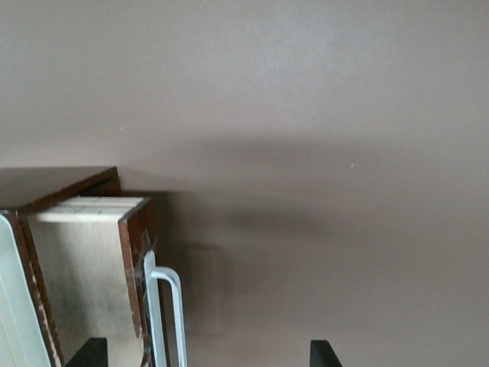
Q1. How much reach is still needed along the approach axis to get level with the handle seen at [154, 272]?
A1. Looks like 22 cm.

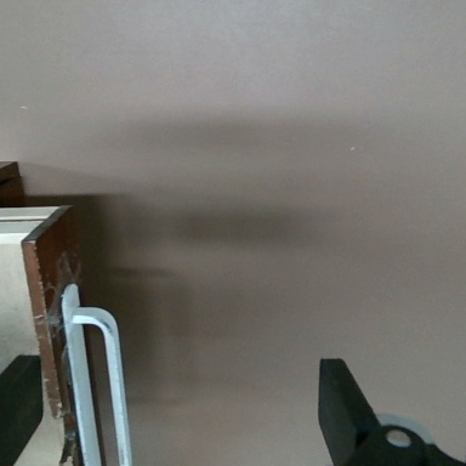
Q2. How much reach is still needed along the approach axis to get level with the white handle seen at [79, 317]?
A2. Looks like 19 cm.

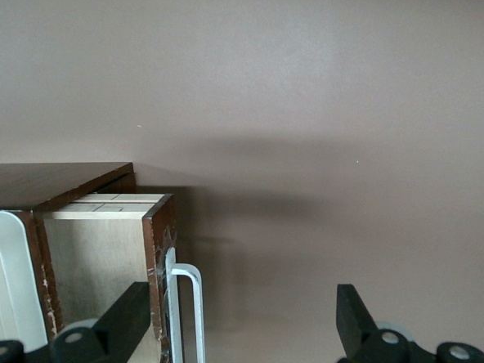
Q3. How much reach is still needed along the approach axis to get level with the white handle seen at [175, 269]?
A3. Looks like 18 cm.

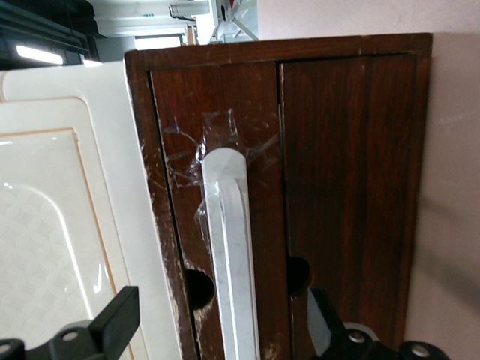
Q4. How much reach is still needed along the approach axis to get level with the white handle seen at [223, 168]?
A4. Looks like 4 cm.

